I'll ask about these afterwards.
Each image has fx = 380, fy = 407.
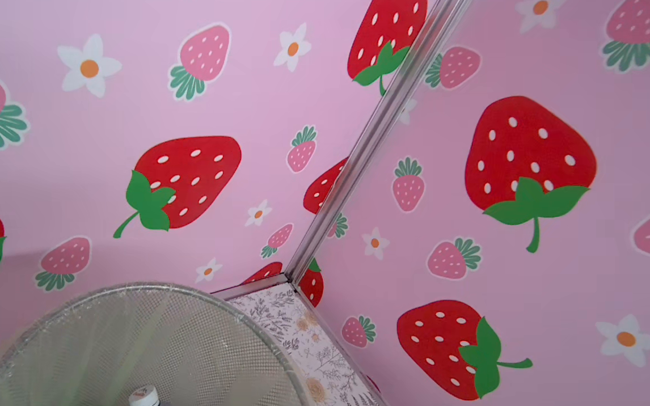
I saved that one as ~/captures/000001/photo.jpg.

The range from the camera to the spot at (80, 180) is 42.9 centimeters.
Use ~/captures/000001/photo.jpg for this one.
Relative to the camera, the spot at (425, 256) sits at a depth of 76.8 centimeters.
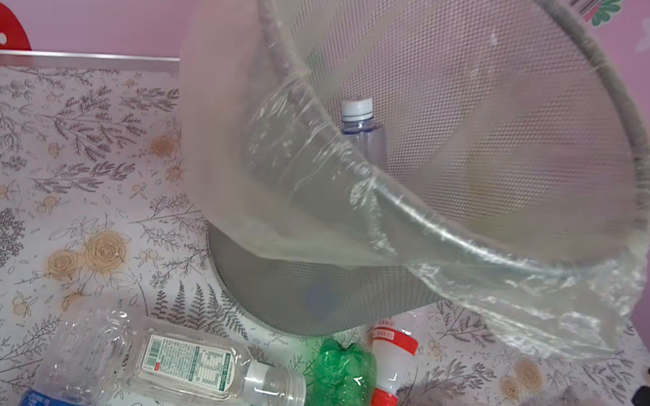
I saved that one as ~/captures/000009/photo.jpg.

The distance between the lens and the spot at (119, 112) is 43.5 centimeters.
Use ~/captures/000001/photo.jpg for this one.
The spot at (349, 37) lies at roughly 61.1 centimeters from the camera.
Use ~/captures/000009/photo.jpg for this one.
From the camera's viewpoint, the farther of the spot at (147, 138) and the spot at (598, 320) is the spot at (147, 138).
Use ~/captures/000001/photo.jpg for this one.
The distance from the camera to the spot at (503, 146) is 67.4 centimeters.
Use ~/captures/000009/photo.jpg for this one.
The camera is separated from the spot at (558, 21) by 32.6 centimeters.
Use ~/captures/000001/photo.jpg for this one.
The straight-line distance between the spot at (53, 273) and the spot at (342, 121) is 53.8 centimeters.
